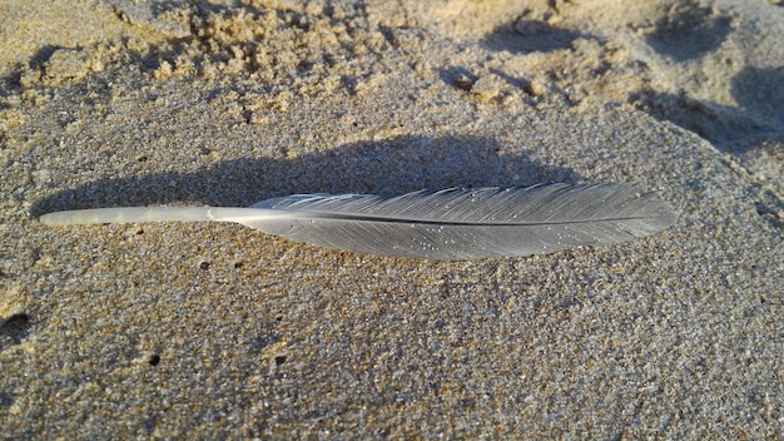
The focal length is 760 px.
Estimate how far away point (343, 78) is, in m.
0.179
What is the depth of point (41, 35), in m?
0.176
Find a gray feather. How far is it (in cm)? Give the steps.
Pixel: (432, 219)
Edges: (41, 219), (673, 219)
Apparent size = 673 - 41 = 632 px
Physical size ≈ 12.8 cm
Distance from the camera = focal length · physical size / apparent size = 760 · 12.8 / 632 = 15.4 cm
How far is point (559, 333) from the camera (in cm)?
14.5
